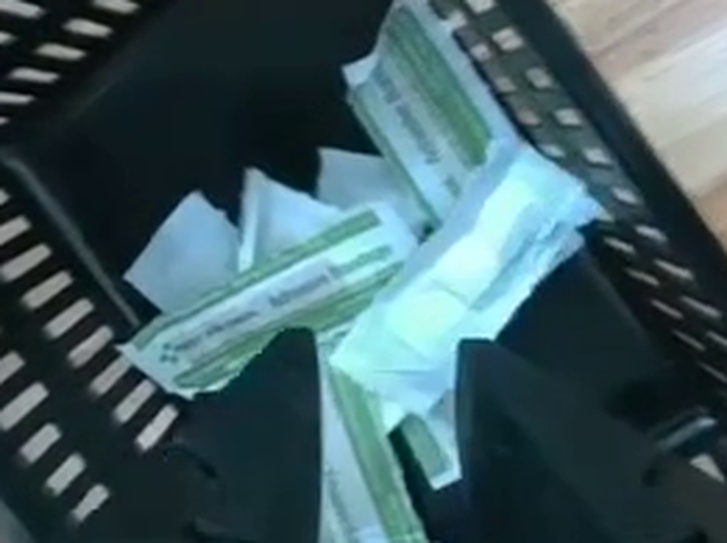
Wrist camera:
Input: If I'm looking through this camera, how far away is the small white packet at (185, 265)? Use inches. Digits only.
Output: 7.1
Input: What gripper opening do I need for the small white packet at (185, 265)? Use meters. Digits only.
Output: 0.023
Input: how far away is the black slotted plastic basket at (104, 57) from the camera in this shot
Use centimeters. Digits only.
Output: 17.4
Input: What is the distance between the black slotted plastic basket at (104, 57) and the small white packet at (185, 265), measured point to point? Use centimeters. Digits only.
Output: 4.4
